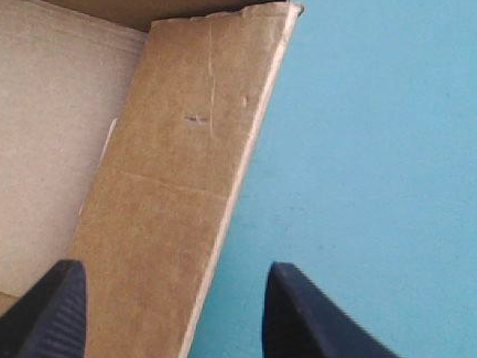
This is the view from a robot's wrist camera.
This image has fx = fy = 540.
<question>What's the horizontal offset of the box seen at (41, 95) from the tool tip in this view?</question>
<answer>Left 3.1 inches.</answer>
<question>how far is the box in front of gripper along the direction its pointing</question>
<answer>8.6 inches.</answer>
